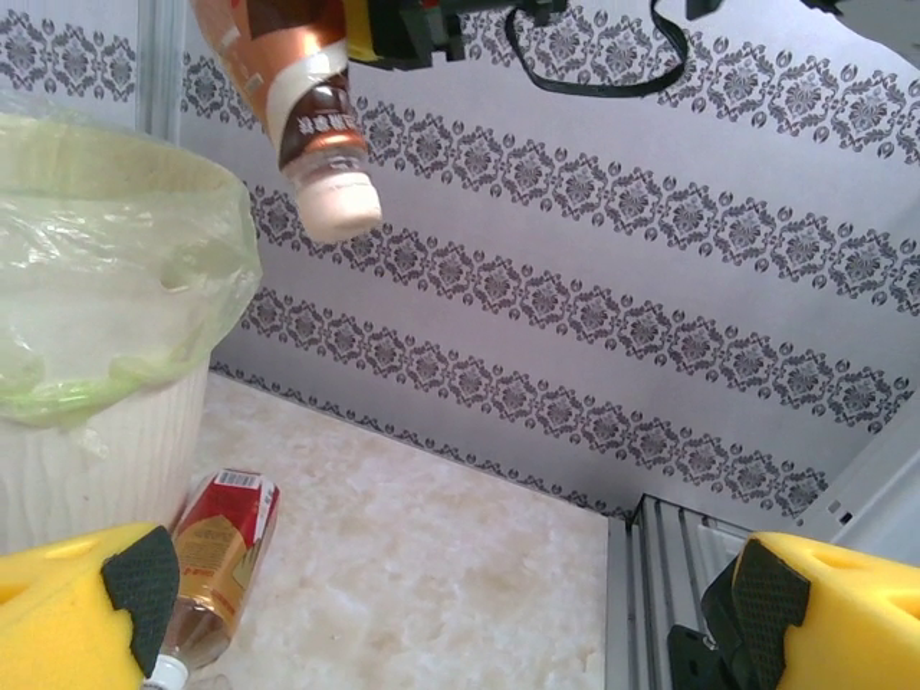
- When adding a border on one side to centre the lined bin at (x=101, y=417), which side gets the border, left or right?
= left
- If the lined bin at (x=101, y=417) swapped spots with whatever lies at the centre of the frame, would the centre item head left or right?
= left
